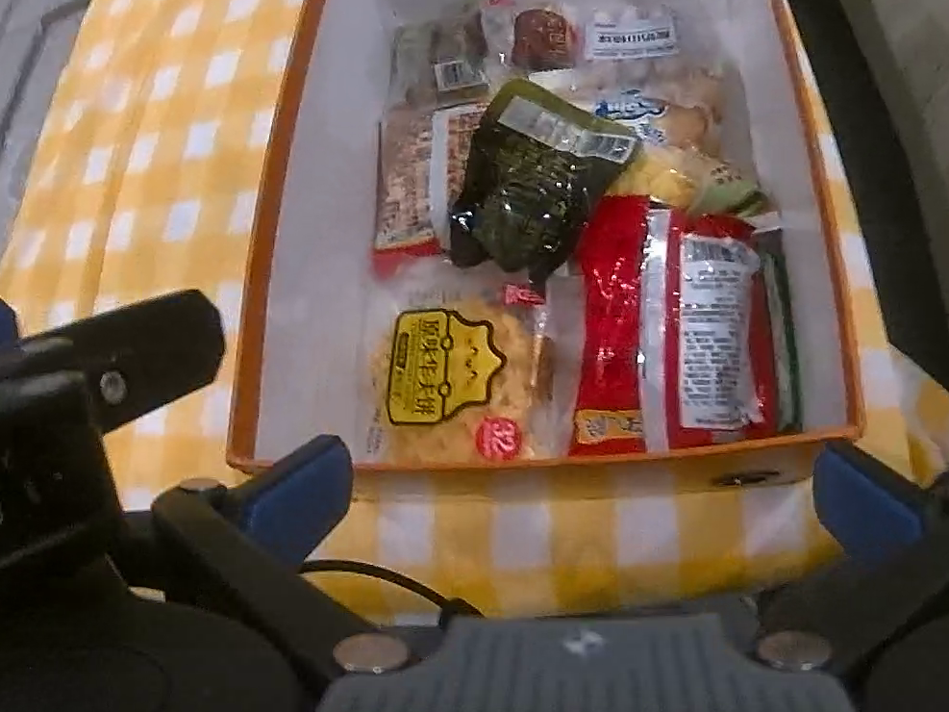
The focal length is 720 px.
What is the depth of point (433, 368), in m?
0.312
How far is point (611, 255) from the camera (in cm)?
30.7
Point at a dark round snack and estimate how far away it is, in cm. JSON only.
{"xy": [539, 40], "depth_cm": 37.7}
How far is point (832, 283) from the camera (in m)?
0.232
